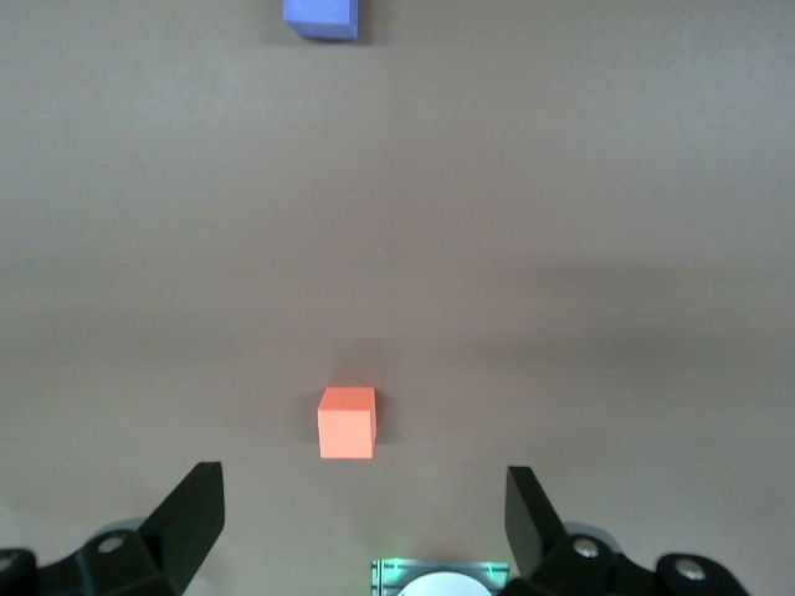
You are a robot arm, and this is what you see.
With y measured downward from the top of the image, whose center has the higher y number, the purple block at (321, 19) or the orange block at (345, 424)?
the orange block
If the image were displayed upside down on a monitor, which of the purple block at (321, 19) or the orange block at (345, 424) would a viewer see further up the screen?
the orange block
